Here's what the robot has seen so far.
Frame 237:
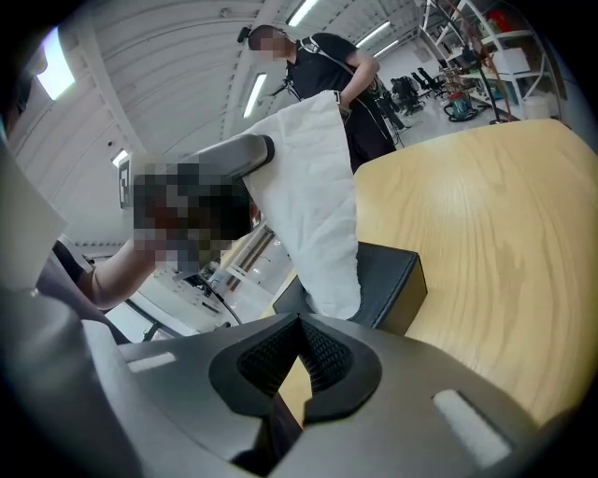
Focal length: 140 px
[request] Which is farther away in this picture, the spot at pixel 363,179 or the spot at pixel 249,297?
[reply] the spot at pixel 249,297
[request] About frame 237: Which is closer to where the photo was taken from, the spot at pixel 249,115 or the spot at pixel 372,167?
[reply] the spot at pixel 372,167
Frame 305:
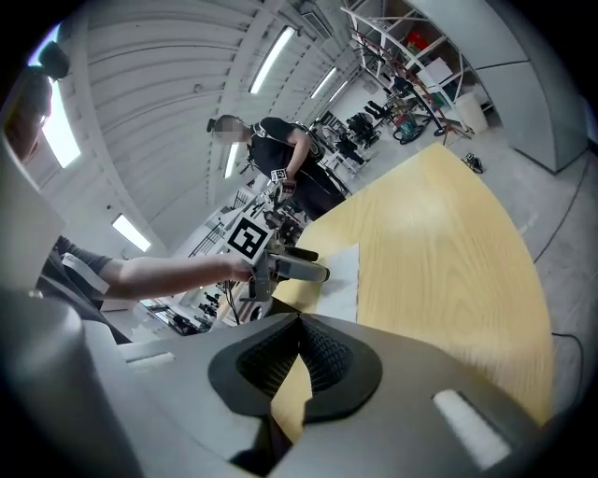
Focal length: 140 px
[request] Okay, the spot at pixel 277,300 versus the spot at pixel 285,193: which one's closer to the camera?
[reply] the spot at pixel 277,300
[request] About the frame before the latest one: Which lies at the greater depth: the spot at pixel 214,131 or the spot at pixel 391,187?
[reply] the spot at pixel 214,131
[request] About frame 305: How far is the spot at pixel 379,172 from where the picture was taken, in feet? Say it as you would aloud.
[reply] seven feet
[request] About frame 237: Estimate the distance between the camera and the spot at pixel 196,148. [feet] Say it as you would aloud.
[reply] eight feet
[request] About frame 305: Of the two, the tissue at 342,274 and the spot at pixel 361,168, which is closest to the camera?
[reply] the tissue at 342,274
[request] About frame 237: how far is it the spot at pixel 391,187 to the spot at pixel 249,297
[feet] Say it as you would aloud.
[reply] eight feet
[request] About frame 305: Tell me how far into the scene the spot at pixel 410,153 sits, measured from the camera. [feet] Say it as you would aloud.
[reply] six feet
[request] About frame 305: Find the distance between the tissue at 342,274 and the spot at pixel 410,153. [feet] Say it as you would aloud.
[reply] nine feet
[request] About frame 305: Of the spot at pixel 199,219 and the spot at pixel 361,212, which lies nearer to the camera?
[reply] the spot at pixel 361,212
